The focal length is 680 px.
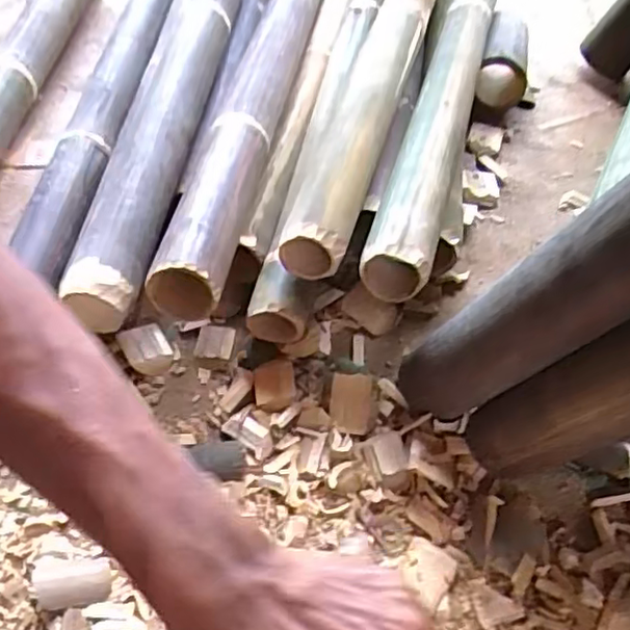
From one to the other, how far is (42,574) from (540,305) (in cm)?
41.0

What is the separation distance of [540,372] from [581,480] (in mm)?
132

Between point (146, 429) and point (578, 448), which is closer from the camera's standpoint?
point (146, 429)

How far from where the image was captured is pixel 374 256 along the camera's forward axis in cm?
56.9

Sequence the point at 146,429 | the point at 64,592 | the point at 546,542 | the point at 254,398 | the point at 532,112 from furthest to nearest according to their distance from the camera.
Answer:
1. the point at 532,112
2. the point at 254,398
3. the point at 546,542
4. the point at 64,592
5. the point at 146,429

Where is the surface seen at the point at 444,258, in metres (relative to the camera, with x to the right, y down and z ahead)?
(0.127, -0.056, 0.681)

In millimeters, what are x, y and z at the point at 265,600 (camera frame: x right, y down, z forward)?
(-20, 115, 272)

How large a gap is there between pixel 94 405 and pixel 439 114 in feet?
1.714

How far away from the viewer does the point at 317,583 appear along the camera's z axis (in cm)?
28.7

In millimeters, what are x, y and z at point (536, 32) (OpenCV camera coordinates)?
(315, -402, 1002)

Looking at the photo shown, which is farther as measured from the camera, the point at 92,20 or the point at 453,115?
the point at 92,20

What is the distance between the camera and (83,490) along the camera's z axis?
0.873 feet

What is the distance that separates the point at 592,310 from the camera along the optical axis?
0.432m

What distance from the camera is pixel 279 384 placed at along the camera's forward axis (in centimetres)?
60.4

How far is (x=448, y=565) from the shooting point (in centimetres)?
53.5

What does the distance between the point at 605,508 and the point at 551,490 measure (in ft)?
0.143

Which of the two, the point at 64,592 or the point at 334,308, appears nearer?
the point at 64,592

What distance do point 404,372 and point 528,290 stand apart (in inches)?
7.01

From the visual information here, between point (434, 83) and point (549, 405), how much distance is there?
1.313ft

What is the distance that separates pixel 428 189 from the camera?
61.6 centimetres

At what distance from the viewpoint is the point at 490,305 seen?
0.509 meters

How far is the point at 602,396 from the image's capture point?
0.455 m

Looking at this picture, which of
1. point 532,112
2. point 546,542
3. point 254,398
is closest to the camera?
point 546,542
